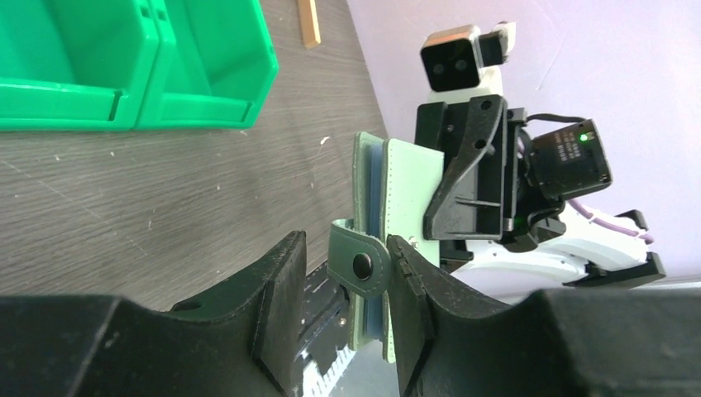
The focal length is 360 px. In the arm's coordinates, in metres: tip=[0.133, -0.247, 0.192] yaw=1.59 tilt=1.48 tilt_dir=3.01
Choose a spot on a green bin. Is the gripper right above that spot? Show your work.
Green bin: pixel (215, 66)
Spot straight below the gripper: (104, 298)
Error right in the picture ≈ 0.016 m
Error up in the picture ≈ 0.222 m
Picture right, in the arm's axes = (cos(yaw), sin(yaw)) = (cos(1.59), sin(1.59)) = (-0.019, 1.000)
Picture up, in the arm's axes = (-sin(yaw), cos(yaw)) = (-1.000, -0.019)
Move = error right × picture right + error up × picture up = 0.016 × (-0.019, 1.000) + 0.222 × (-1.000, -0.019) = (-0.222, 0.012) m
Goal = tip + move = (0.133, -0.247) + (-0.222, 0.012) = (-0.089, -0.235) m
Distance to move = √((-0.222)² + 0.012²) = 0.222 m
Lined up (within 0.02 m)? 0.222 ≥ 0.02, so no
